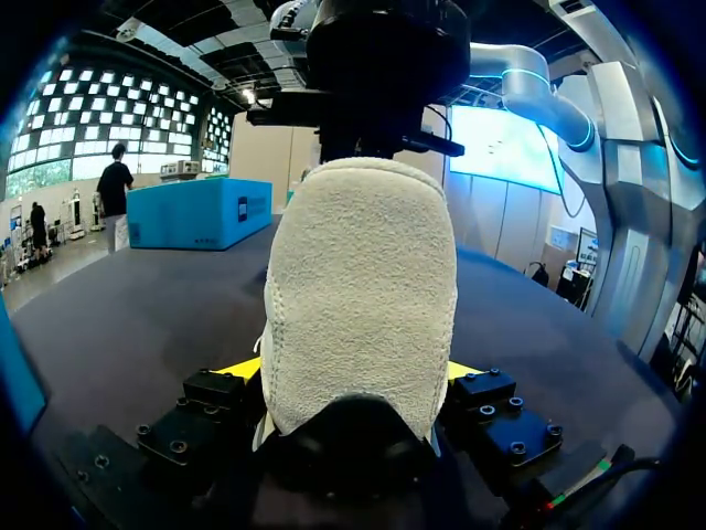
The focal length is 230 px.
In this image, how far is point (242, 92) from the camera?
13.828 ft

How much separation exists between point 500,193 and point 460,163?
714mm

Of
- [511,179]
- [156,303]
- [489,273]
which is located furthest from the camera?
[511,179]

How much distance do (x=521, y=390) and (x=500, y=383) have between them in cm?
9.8

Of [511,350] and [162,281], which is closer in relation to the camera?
[511,350]

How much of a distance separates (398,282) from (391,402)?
0.136 feet

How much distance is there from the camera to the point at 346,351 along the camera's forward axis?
0.074 m

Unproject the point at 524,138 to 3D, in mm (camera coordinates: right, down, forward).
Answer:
(1445, -1098, 1299)

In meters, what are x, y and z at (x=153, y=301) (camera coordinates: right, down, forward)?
(-0.227, 0.036, 0.196)

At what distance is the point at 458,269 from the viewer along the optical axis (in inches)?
16.00

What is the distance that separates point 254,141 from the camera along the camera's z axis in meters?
2.228

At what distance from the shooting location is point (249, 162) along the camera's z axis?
2.316 m

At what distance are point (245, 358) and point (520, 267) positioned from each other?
2979 mm

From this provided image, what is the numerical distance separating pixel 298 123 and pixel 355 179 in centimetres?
7.7

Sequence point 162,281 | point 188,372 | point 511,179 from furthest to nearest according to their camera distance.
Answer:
point 511,179 > point 162,281 > point 188,372

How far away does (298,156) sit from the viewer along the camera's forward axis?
7.396 ft

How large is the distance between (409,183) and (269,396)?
3.62 inches

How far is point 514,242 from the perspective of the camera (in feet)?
7.138

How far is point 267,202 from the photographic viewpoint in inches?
26.30

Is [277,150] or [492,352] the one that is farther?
[277,150]

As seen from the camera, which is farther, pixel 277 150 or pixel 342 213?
pixel 277 150

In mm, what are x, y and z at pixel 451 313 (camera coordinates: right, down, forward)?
(37, 15, 79)

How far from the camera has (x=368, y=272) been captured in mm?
76
